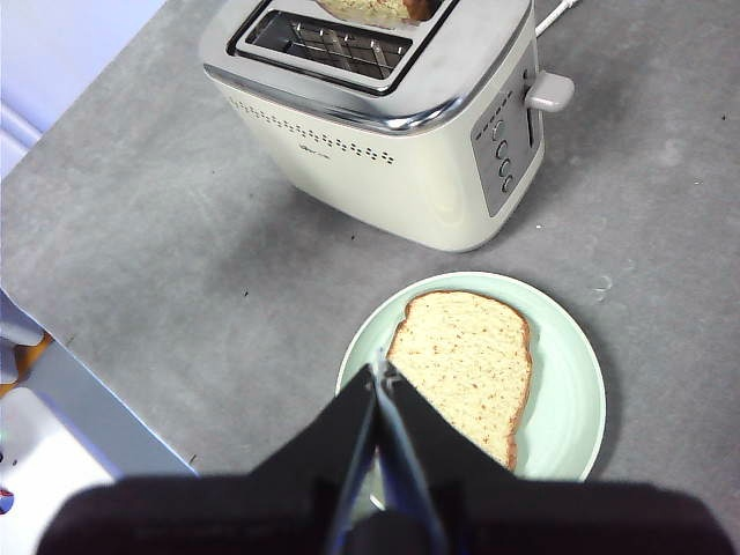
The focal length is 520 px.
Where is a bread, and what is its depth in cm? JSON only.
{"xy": [460, 341], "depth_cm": 40.9}
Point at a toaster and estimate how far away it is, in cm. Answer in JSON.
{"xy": [401, 121], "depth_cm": 32.0}
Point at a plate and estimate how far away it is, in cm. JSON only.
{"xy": [561, 428], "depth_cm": 37.7}
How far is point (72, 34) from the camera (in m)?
1.171
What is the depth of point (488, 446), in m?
0.370
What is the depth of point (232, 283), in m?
0.536
